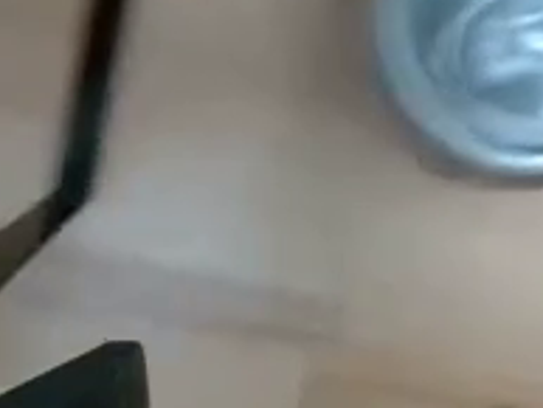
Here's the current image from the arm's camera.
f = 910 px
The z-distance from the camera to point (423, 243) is 0.280 m.
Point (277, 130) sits 0.274 m from the camera.
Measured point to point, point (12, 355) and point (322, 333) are 0.092 m apart.
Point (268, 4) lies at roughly 0.267 m from the camera.
